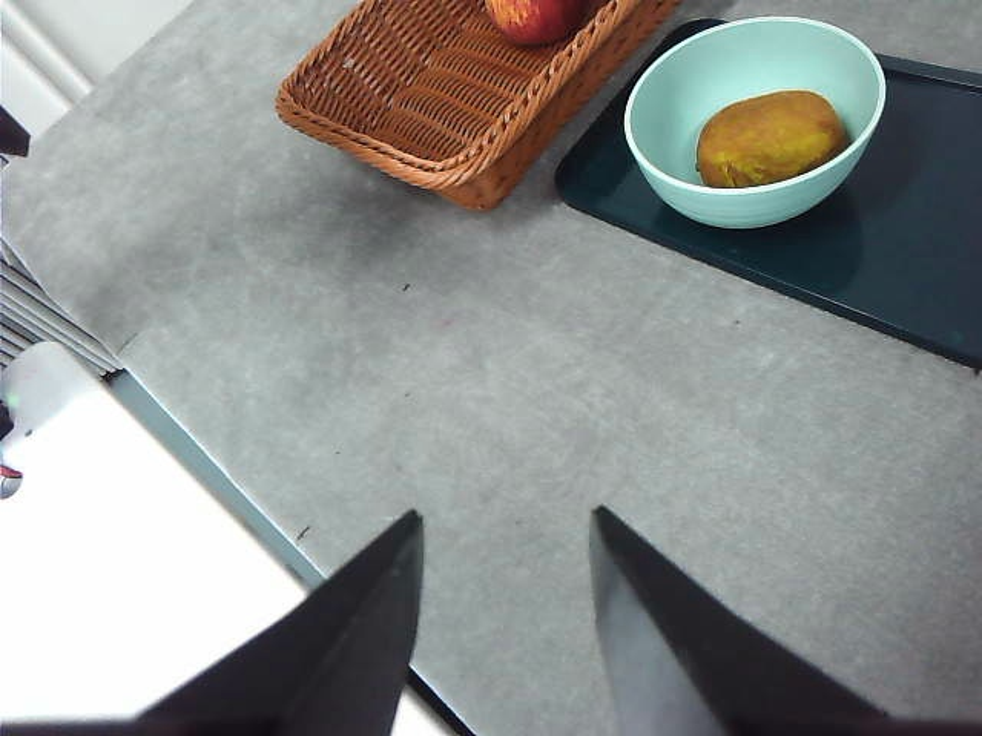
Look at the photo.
how much sideways and how much vertical for the gripper to target the bowl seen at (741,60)
Answer: Right: 129 mm / up: 90 mm.
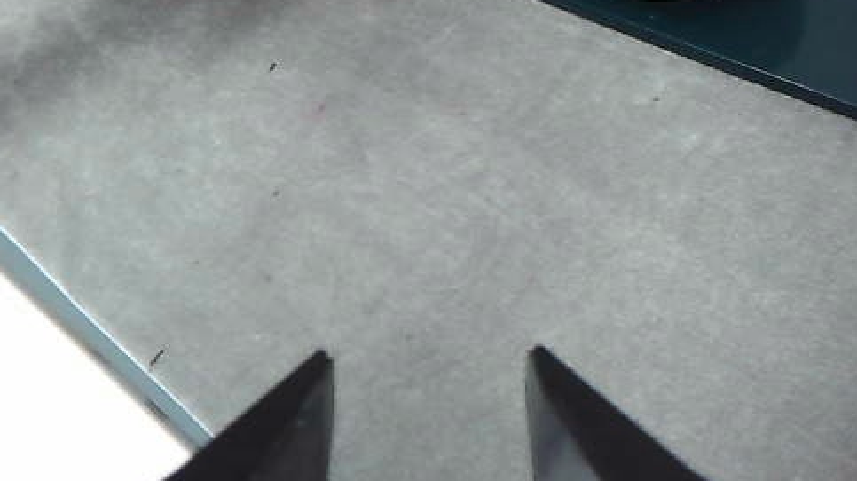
how much sideways and how much vertical for the gripper to target the dark tray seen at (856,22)
Answer: Right: 177 mm / up: 14 mm.
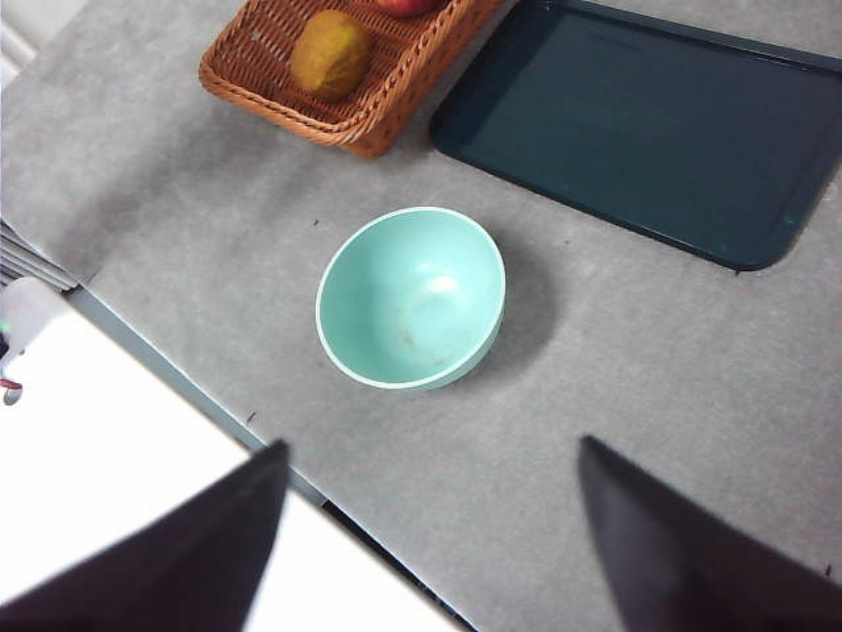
how much sideways and how much vertical for the gripper to target the dark tray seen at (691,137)
Answer: Right: 173 mm / up: 38 mm.
